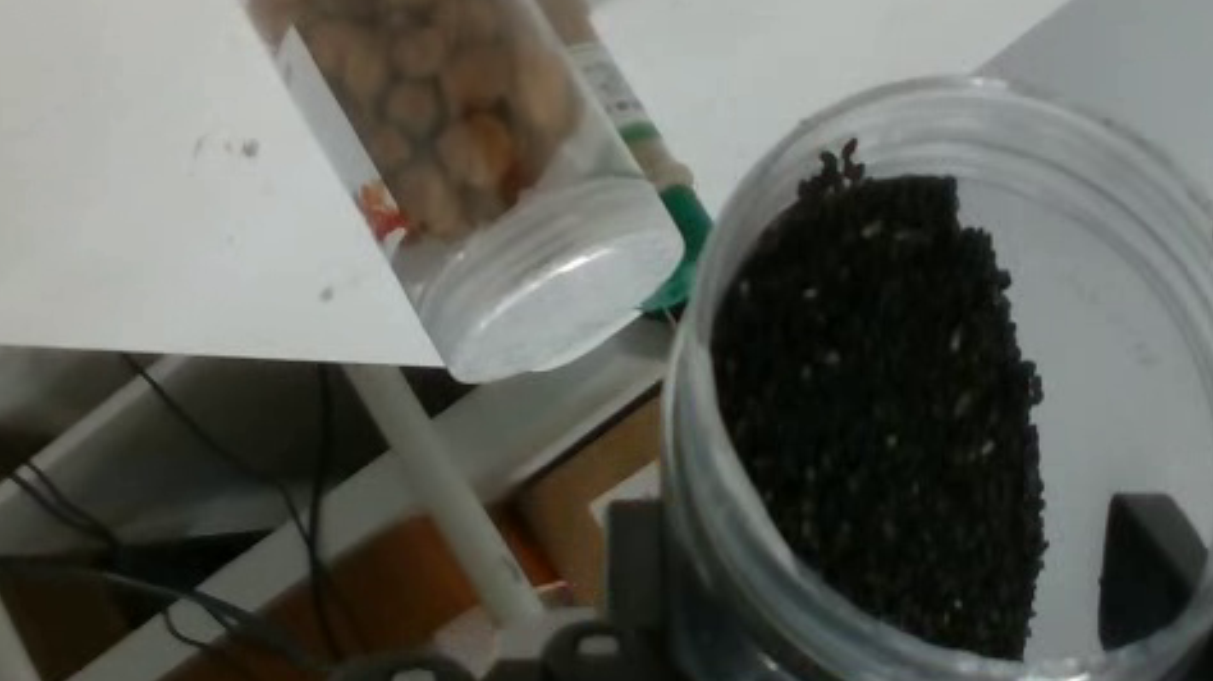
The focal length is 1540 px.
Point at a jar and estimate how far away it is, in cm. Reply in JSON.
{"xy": [520, 229], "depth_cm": 34.5}
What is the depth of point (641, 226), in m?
0.355
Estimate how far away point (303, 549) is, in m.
1.348
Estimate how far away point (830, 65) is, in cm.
66.9
